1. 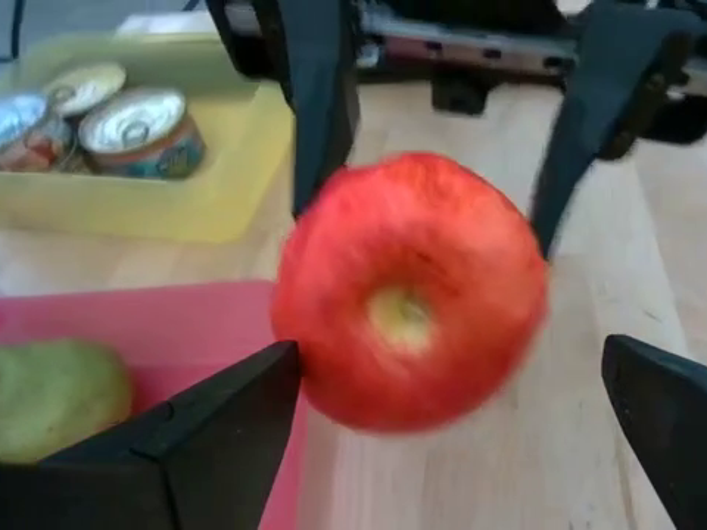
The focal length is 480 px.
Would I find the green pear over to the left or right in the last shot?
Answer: left
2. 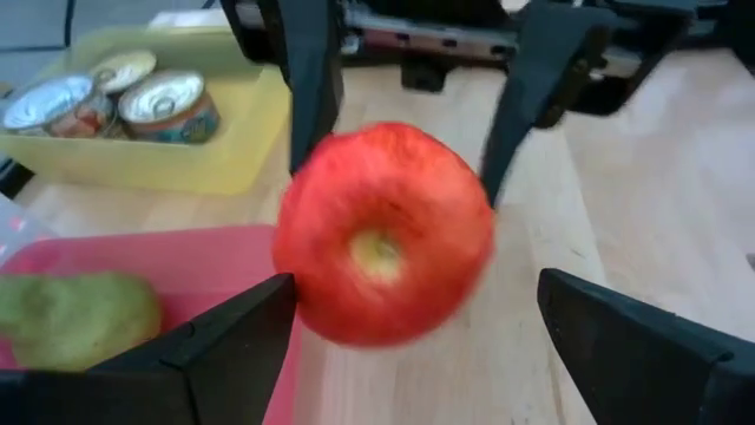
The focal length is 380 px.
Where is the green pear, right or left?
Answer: left
